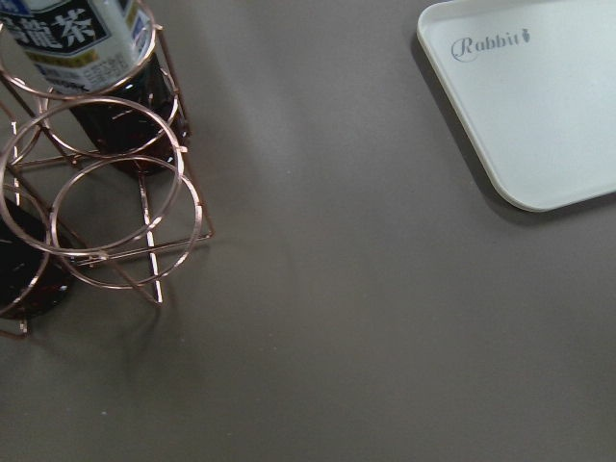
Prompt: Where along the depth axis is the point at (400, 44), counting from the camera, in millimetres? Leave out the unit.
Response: 419

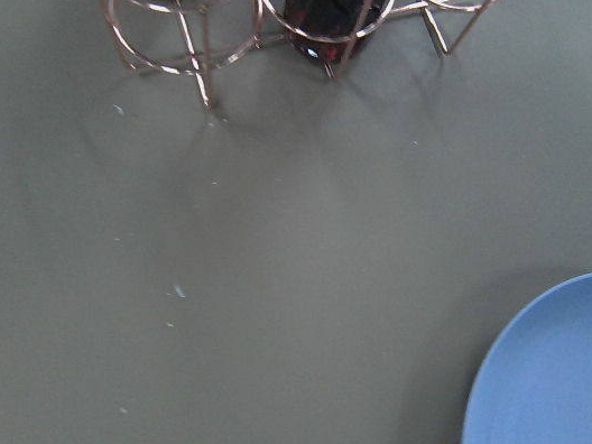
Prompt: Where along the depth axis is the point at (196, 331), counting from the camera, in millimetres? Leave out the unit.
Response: 318

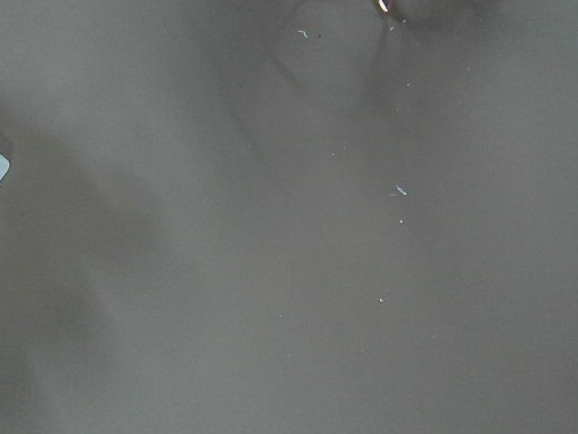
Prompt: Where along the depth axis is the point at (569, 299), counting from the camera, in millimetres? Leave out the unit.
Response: 336

